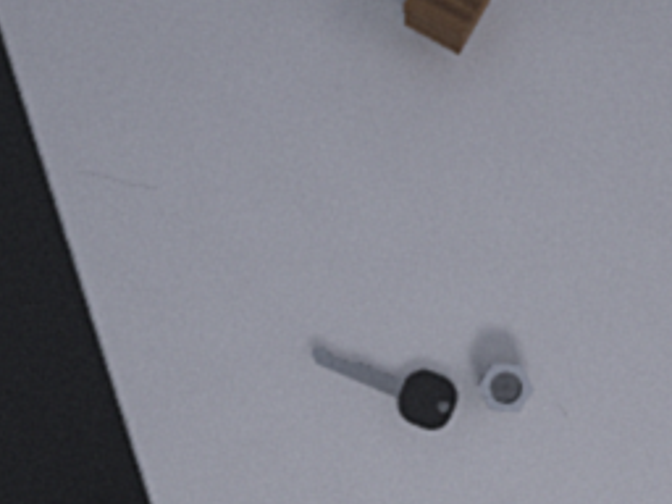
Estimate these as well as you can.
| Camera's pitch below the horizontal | 83° |
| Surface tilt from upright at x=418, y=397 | 90° |
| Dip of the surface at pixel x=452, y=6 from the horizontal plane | 0° |
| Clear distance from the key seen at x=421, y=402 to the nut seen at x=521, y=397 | 0.7 cm |
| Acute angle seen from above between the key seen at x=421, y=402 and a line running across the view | 23° |
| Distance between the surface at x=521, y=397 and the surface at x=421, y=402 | 3.4 cm |
